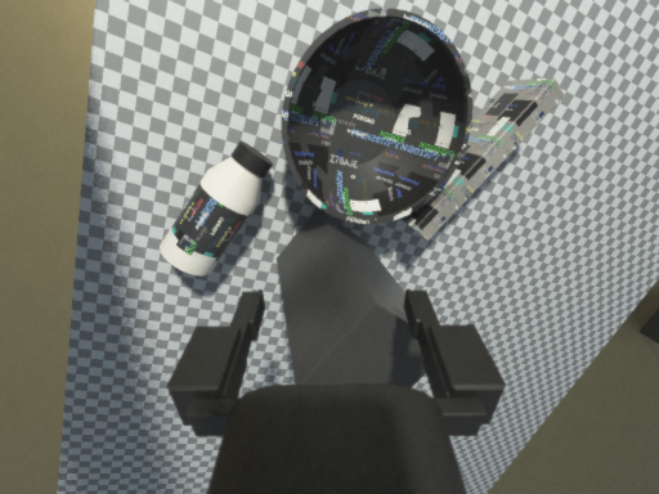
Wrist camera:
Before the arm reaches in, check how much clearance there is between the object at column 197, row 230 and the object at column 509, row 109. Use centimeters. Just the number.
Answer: 12.5
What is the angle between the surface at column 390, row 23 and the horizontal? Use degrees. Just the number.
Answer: 77
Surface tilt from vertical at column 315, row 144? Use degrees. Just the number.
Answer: 45
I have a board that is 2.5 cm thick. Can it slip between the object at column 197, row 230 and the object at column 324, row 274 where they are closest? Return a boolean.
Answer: True
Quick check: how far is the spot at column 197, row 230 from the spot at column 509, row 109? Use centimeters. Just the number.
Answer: 26.8
